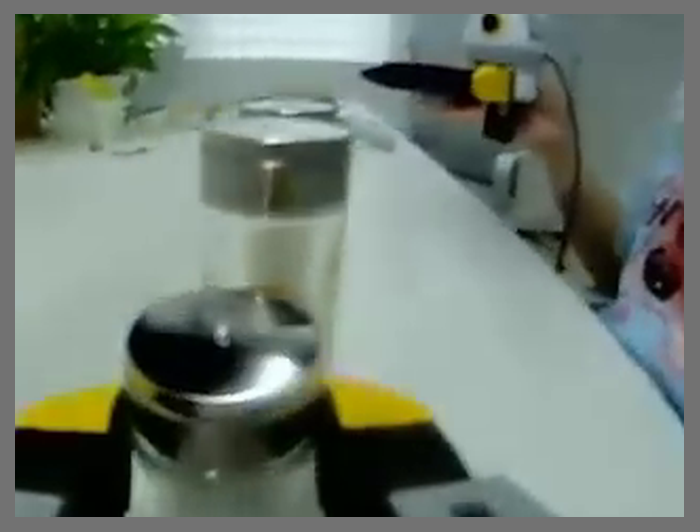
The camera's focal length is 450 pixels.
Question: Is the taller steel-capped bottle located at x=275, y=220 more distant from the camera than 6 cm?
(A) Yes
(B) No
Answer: (A)

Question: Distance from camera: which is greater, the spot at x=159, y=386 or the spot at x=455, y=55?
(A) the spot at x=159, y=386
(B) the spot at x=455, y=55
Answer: (B)

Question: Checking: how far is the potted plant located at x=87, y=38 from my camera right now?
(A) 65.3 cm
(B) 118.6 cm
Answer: (A)

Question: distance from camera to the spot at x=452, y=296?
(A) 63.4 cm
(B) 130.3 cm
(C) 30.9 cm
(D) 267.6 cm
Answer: (C)

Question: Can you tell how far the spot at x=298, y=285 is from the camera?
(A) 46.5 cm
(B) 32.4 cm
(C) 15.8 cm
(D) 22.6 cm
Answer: (C)

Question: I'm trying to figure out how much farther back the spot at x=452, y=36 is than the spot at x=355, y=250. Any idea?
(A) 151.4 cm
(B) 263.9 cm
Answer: (A)

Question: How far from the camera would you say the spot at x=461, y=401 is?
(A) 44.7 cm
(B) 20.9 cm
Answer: (B)

